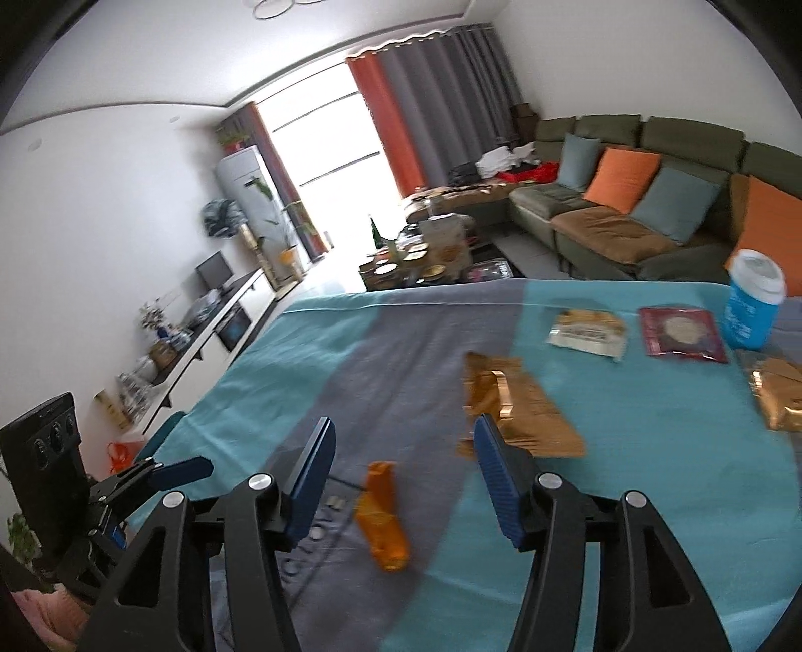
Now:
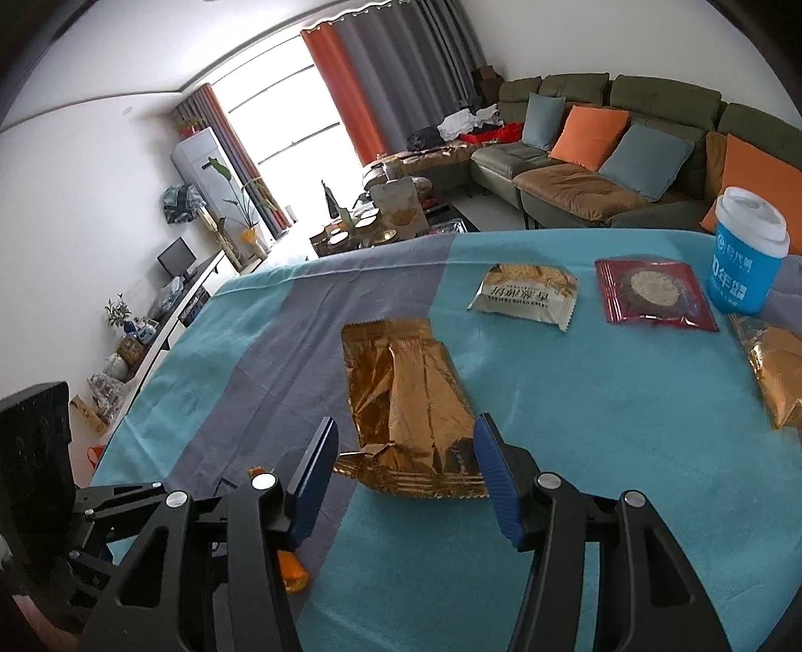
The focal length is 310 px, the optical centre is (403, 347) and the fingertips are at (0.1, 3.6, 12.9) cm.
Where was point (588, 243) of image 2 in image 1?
[632, 294]
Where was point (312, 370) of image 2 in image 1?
[414, 386]
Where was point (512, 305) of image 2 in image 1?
[579, 341]
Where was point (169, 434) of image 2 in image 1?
[251, 435]
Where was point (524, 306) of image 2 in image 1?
[587, 342]
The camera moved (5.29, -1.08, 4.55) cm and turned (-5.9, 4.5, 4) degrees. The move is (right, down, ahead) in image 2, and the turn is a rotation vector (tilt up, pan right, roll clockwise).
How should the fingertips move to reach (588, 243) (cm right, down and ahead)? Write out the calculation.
Match in image 1: (632, 294)
Lens distortion: too large to triangulate
Depth by eye ≈ 19.1 cm
Right of the camera ≈ 13.8 cm
Down from the camera ≈ -7.7 cm
From the fingertips = (right, down, depth) - fingertips = (13.8, -7.7, 19.1) - (0.1, 3.6, 12.9) = (13.7, -11.3, 6.2) cm
If I closed now, would that point be between the fingertips? no
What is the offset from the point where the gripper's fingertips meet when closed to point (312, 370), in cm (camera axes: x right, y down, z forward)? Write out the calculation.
Match in image 1: (414, 386)
Lens distortion: small
Corrected for the turn = (414, 386) rotated by (5.9, -4.5, -4) degrees = (391, 354)
Shift in x = 391 - 312 = 79 px
Pixels from centre = 391 - 403 = -12 px
Depth = (focal length · move right - pixels from centre · move ahead) / shift = (310 · 5.29 - (-12) · 4.55) / 79 = (1639.9 - (-54.6)) / 79 = 1694.5 / 79 = 21.4 cm
Right of the camera ≈ -6.5 cm
Down from the camera ≈ 1.7 cm
From the fingertips = (right, down, depth) - fingertips = (-6.5, 1.7, 21.4) - (0.1, 3.6, 12.9) = (-6.6, -1.9, 8.5) cm
If I closed now, would that point be between the fingertips? no
